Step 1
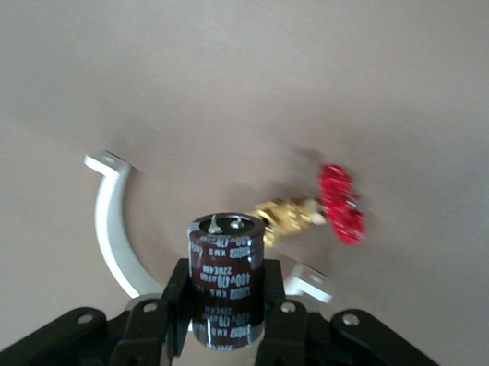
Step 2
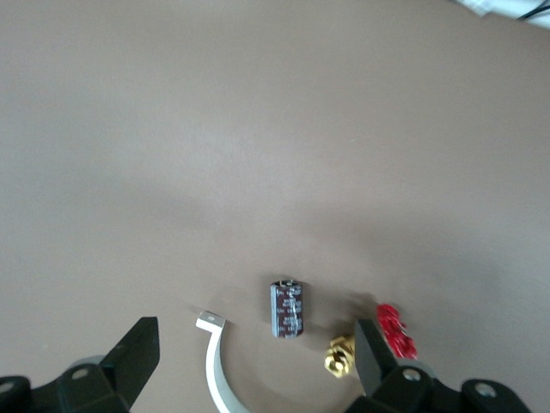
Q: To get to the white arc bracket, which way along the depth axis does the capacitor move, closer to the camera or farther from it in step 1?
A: farther
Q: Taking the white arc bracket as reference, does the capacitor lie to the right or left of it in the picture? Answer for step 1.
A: right
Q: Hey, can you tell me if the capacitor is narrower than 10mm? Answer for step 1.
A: No.
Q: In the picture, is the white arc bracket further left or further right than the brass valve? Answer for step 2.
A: left
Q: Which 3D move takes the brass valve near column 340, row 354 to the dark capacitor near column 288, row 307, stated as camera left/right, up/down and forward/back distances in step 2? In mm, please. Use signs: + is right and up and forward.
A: [-47, 42, 3]
